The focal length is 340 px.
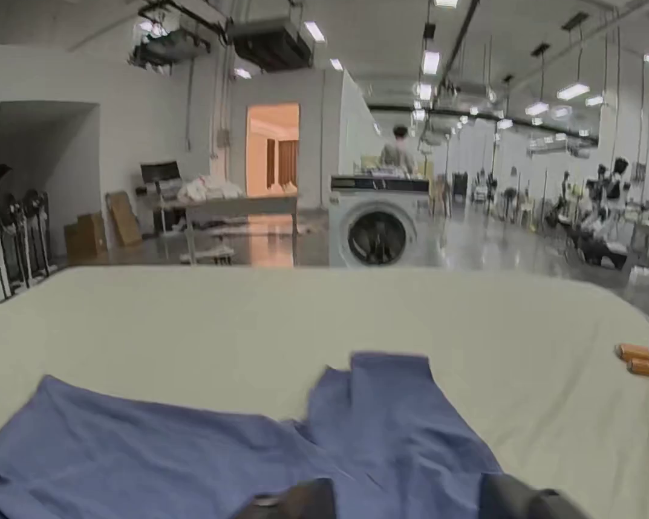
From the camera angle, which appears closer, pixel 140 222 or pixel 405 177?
pixel 405 177

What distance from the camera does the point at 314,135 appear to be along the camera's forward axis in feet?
22.28

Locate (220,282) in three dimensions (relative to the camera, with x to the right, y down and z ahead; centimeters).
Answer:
(-28.1, 5.3, 91.4)

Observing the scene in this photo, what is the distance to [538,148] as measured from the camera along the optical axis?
660.5 centimetres

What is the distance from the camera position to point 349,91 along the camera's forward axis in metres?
6.96

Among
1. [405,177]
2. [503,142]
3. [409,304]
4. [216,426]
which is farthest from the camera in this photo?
[503,142]

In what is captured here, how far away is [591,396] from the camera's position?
0.33 meters

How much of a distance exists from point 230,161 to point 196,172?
2.794ft

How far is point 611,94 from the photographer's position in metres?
4.75

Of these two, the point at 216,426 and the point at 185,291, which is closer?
the point at 216,426

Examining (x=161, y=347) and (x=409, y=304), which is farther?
(x=409, y=304)

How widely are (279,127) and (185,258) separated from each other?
4.93 m

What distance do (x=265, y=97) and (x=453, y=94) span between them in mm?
4267

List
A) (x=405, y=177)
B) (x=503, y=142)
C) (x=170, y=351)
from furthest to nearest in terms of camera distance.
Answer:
1. (x=503, y=142)
2. (x=405, y=177)
3. (x=170, y=351)

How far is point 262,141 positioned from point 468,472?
25.930 ft

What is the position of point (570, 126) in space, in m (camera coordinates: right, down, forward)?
(5.534, -3.576, 6.518)

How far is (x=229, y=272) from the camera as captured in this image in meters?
1.00

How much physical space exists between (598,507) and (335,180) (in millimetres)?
1981

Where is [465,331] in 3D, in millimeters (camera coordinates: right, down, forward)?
(246, 124, 556)

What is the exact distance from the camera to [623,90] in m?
4.46

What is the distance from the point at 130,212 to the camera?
542.2 cm

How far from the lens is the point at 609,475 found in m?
0.20

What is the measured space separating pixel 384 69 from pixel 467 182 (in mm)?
3590
